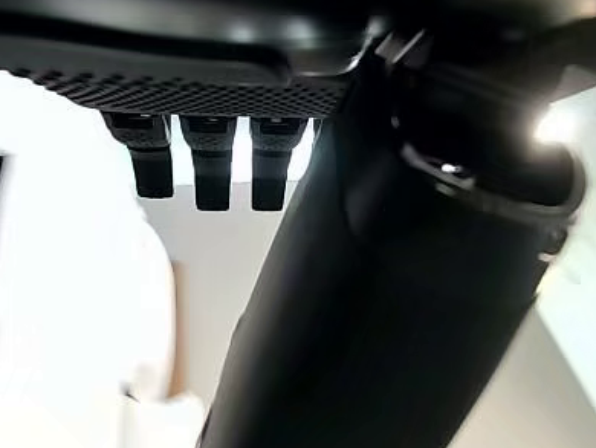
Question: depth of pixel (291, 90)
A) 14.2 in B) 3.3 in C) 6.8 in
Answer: B

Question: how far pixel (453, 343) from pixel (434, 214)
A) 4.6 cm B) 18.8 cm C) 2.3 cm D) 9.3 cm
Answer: C

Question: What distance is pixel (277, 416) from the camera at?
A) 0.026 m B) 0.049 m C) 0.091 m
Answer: C

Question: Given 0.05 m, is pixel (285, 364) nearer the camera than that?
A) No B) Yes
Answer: A

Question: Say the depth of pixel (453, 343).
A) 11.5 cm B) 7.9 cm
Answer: B

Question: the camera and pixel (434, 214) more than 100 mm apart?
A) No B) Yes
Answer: A

